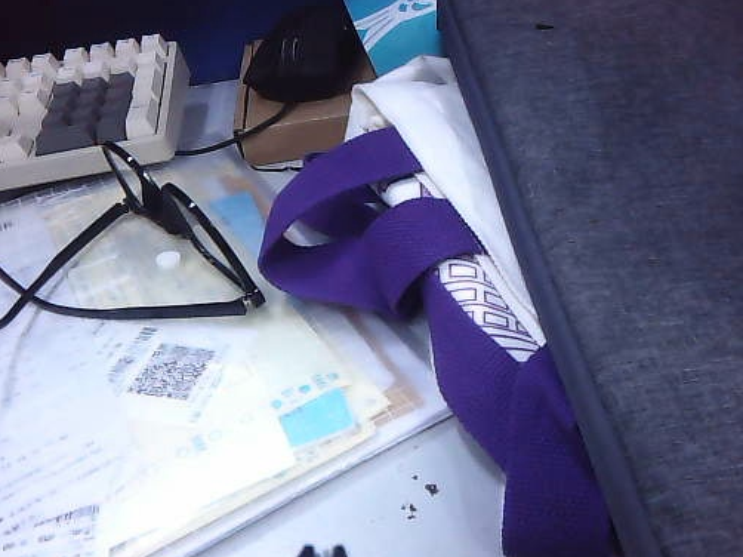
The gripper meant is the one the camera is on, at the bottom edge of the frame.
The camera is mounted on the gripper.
> Is the gap between the fingertips and the purple strap at 450,320 smaller than 30 cm? Return JSON.
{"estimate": true}
> How much reach is still needed along the approach axis to get level with the temples at 96,310, in centimeters? Round it. Return JSON.
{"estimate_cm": 21}
> Looking at this frame, should the TCP go left to align with the temples at 96,310? Return JSON.
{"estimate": true}
